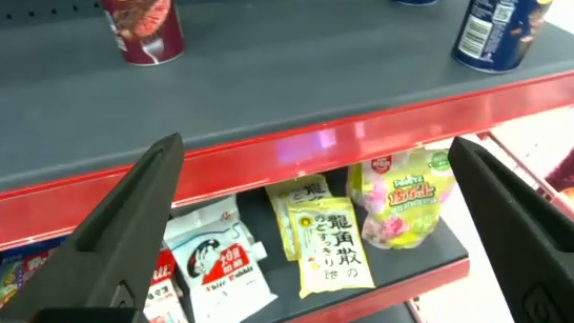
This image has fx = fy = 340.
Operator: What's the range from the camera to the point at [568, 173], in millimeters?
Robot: 515 millimeters
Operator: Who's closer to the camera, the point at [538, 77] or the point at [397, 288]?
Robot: the point at [538, 77]
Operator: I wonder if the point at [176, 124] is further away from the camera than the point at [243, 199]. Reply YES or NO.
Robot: NO
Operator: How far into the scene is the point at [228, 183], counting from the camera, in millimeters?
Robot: 270 millimeters
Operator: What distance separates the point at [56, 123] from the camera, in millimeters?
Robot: 288 millimeters
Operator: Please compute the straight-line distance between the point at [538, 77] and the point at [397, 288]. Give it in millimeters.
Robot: 435 millimeters
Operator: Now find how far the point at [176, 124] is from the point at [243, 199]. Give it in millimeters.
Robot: 476 millimeters
